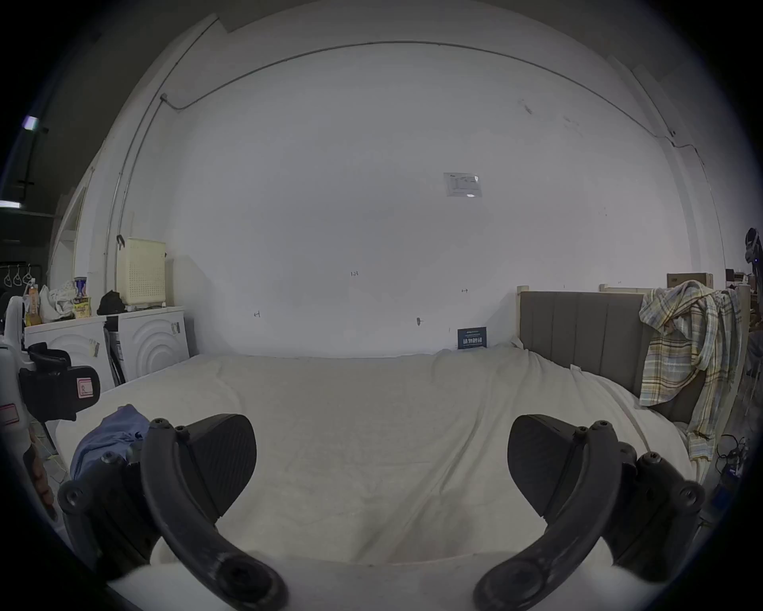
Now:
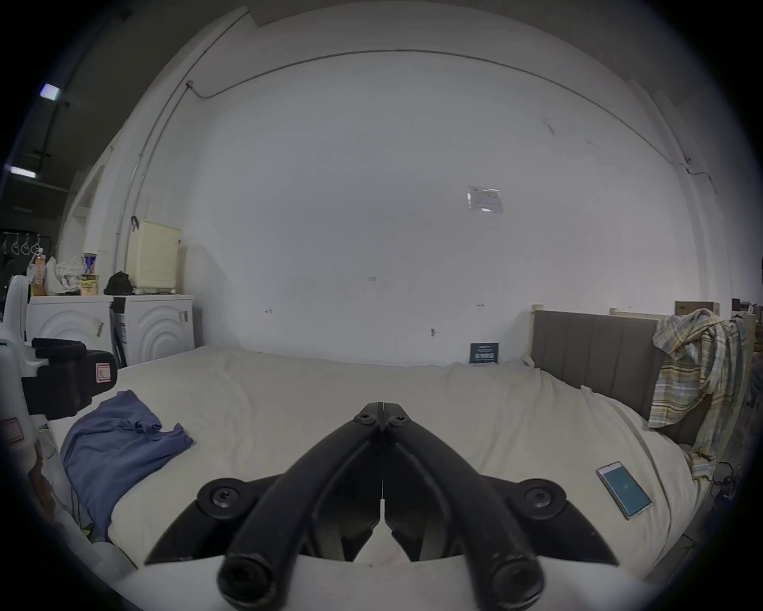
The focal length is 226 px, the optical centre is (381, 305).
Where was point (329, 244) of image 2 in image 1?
[310, 243]
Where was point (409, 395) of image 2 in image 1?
[395, 386]
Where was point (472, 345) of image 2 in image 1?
[460, 331]
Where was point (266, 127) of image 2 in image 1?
[240, 133]
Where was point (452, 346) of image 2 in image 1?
[440, 333]
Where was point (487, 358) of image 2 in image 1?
[475, 342]
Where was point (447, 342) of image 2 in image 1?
[434, 330]
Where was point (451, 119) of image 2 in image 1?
[423, 107]
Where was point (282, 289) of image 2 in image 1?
[268, 291]
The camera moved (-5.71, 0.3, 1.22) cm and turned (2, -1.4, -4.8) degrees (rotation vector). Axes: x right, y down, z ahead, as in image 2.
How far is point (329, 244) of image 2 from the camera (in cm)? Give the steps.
In image 1: (310, 243)
Lens distortion: small
Without the rotation = (310, 243) rotated by (-2, 1.4, 4.8) degrees = (322, 246)
Parallax in x = 322 − 329 = -7 px, too small to triangulate
Depth by eye ≈ 126.0 cm
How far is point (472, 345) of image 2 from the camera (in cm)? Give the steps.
In image 1: (460, 331)
Lens distortion: small
Without the rotation = (460, 331) rotated by (-2, 1.4, 4.8) degrees = (464, 346)
Parallax in x = 464 − 472 = -8 px, too small to triangulate
Depth by eye ≈ 120.7 cm
